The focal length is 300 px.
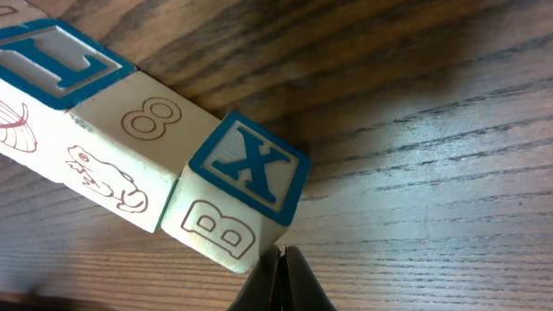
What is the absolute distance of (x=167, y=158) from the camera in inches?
3.15

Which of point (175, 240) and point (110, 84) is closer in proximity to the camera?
point (110, 84)

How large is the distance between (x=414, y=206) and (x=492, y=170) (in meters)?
0.025

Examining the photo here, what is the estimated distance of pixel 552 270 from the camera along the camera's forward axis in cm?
9.7

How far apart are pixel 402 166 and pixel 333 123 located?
0.081ft

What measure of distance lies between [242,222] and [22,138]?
6.5 cm

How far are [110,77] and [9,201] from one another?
0.486ft

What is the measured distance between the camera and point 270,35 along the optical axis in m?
0.078

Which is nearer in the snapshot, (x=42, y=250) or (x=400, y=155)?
(x=400, y=155)

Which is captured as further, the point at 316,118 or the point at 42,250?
the point at 42,250

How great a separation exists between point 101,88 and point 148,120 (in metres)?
0.016

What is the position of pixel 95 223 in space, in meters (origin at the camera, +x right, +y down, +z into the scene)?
(-0.099, 0.037, 0.163)

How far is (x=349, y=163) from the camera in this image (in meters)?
0.095

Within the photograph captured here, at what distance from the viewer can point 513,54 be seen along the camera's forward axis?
65 millimetres

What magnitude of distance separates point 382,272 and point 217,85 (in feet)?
0.319

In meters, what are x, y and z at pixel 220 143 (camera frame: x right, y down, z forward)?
(-0.016, -0.003, 0.085)

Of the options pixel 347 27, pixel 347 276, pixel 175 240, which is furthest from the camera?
pixel 175 240

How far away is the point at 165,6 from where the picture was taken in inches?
3.21

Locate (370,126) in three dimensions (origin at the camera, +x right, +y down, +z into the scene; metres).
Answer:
(0.027, -0.008, 0.085)

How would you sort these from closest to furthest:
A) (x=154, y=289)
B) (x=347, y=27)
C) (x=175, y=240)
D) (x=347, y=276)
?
(x=347, y=27) < (x=347, y=276) < (x=175, y=240) < (x=154, y=289)

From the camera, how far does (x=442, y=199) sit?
0.093 meters

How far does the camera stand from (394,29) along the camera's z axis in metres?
0.069

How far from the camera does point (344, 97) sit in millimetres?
83
